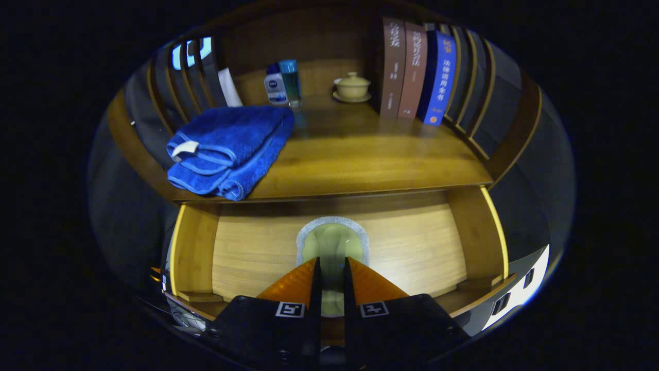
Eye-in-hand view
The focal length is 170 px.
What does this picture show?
A gripper with black and orange fingers reaches into a wooden compartment beneath a shelf of household items and books.
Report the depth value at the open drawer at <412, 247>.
about 25.9 centimetres
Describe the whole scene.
A wooden shelf holds a folded blue towel on the left, a couple of toiletry containers and a small lidded cup or pot at the back, and several thick books on the right. Below it is an open wooden compartment, where a gripper with orange fingers is reaching toward a pale green, round-ended object. The view is a wide fisheye image with dark edges.
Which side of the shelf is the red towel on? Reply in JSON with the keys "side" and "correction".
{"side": "left", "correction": "The towel is blue, not red."}
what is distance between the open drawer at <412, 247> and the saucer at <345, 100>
about 36.7 centimetres
